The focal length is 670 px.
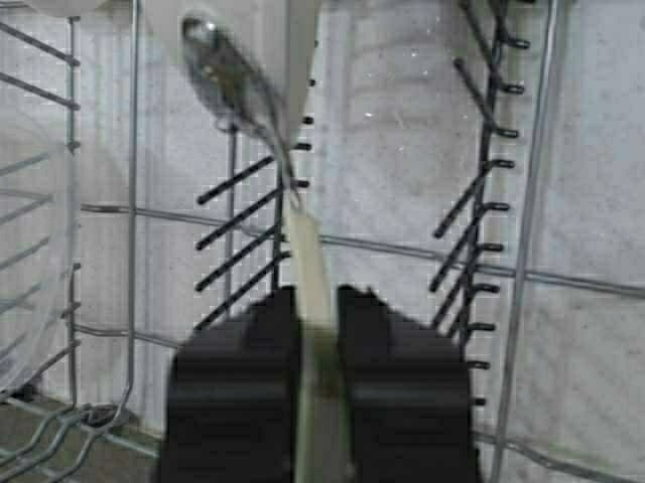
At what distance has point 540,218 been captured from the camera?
30.1cm

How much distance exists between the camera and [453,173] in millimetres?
315

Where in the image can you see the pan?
(299, 70)

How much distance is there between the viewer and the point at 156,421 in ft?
1.34

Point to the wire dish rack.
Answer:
(132, 211)

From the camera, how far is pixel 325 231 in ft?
1.14

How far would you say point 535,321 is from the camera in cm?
30.5

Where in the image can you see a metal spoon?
(227, 75)
